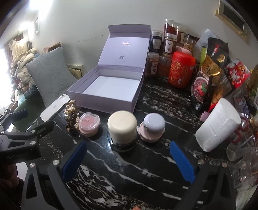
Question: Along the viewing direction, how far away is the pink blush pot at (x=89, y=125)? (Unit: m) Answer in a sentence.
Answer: Measured from the camera, the pink blush pot at (x=89, y=125) is 0.225m away.

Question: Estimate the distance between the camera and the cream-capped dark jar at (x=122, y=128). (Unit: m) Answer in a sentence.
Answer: The cream-capped dark jar at (x=122, y=128) is at a depth of 0.165m.

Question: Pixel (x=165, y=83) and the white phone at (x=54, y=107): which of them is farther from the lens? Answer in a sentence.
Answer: Between pixel (x=165, y=83) and the white phone at (x=54, y=107), the more distant from the lens is pixel (x=165, y=83).

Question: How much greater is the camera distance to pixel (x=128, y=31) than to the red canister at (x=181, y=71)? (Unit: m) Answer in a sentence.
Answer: Relative to the red canister at (x=181, y=71), pixel (x=128, y=31) is further back by 0.059m.

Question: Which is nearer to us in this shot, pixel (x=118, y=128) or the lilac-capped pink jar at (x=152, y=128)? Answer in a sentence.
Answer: Between pixel (x=118, y=128) and the lilac-capped pink jar at (x=152, y=128), the one that comes first in depth is pixel (x=118, y=128).

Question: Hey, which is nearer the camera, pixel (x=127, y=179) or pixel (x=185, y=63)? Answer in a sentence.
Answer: Between pixel (x=127, y=179) and pixel (x=185, y=63), the lens is nearest to pixel (x=127, y=179).

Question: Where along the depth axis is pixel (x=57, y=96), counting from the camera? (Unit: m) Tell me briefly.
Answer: The distance between the lens and pixel (x=57, y=96) is 0.742m.

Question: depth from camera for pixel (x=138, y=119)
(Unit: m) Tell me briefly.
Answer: The depth of pixel (x=138, y=119) is 0.282m.

